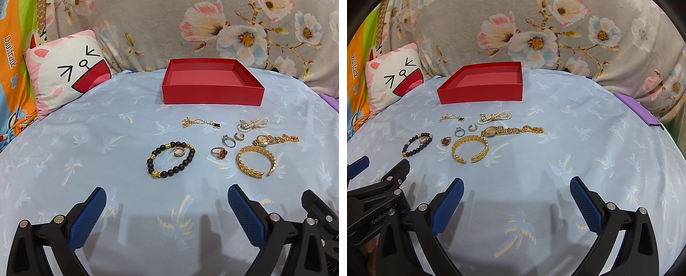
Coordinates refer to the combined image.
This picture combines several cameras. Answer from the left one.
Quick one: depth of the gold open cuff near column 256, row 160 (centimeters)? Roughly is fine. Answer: 18 centimeters.
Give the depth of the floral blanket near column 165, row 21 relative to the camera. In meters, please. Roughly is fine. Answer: 0.45 meters.
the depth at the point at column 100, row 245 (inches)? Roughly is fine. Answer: 4 inches.
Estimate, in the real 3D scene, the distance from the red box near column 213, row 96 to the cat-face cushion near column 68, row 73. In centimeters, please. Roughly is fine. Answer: 50 centimeters.
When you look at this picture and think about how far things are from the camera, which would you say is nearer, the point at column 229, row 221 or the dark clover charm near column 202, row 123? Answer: The point at column 229, row 221.
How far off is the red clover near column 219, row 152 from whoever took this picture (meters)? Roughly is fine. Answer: 0.21 meters.
